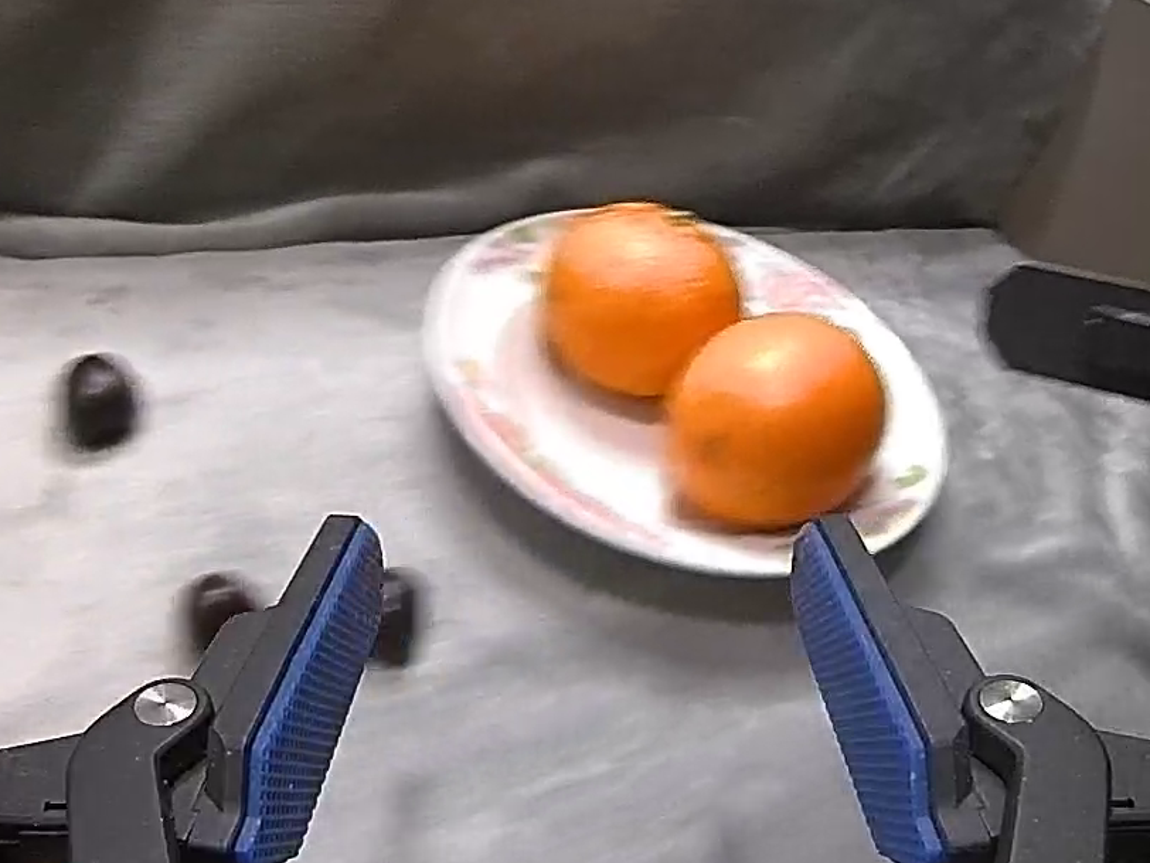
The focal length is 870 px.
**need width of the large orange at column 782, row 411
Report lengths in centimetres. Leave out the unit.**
6.5

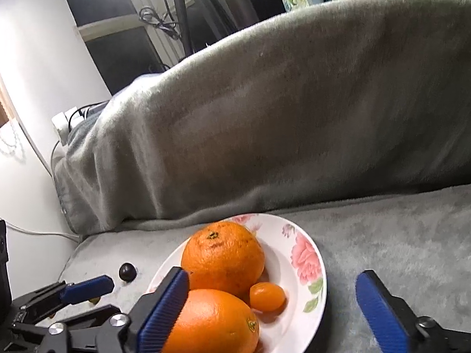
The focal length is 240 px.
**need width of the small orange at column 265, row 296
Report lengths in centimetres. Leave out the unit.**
2.7

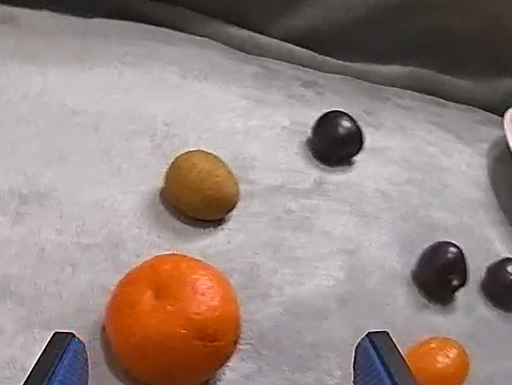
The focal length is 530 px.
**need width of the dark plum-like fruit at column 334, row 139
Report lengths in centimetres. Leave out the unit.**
2.9

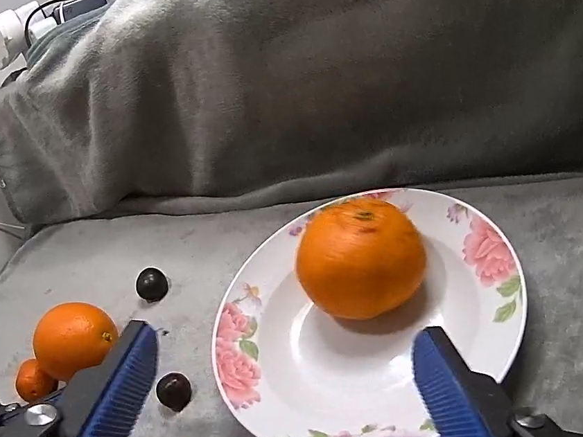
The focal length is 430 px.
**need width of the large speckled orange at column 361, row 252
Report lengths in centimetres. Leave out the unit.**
7.1

